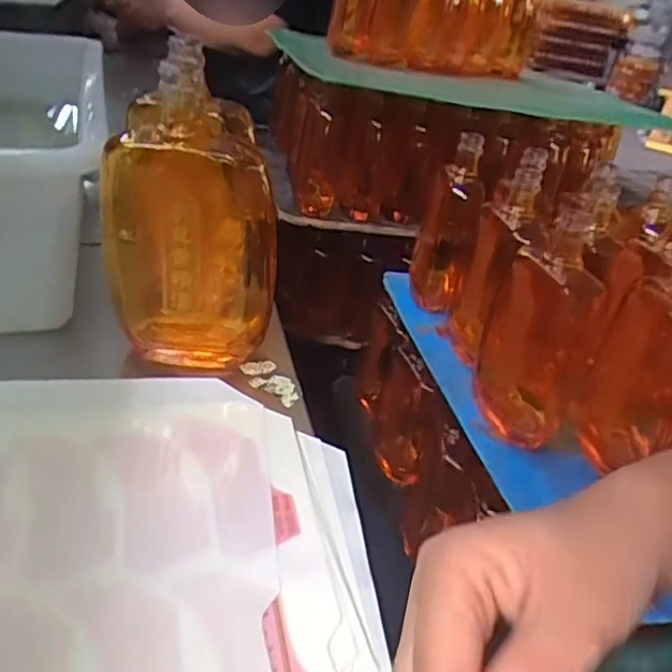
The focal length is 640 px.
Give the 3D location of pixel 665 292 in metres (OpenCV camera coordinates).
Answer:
(0.247, -0.033, 0.481)

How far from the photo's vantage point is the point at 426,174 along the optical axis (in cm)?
97.3

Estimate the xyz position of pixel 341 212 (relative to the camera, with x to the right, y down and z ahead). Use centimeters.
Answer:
(0.9, -19.9, 102.8)

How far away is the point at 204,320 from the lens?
1.518 feet

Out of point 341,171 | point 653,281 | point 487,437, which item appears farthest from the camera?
point 341,171

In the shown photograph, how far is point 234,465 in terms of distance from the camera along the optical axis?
1.231 ft

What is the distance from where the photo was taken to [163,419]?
1.299ft

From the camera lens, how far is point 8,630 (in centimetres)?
27.5

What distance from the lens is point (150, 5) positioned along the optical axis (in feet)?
5.027

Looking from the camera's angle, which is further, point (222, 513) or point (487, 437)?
point (487, 437)

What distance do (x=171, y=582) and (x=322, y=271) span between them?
2.595 ft

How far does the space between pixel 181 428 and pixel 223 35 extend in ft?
4.460

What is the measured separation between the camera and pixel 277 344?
48.2 centimetres

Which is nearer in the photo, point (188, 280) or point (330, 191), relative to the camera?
point (188, 280)

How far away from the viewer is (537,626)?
185 mm

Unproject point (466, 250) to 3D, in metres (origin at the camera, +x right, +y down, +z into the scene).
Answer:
(0.193, -0.126, 0.946)

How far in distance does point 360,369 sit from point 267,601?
2.842 ft

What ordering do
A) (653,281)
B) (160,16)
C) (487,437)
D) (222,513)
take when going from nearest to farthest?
(222,513)
(653,281)
(487,437)
(160,16)

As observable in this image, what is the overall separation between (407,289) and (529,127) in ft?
1.142

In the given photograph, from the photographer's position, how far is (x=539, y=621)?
0.612 ft

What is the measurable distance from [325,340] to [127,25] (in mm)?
1026

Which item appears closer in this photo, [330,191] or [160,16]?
[330,191]

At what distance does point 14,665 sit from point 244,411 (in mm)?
189
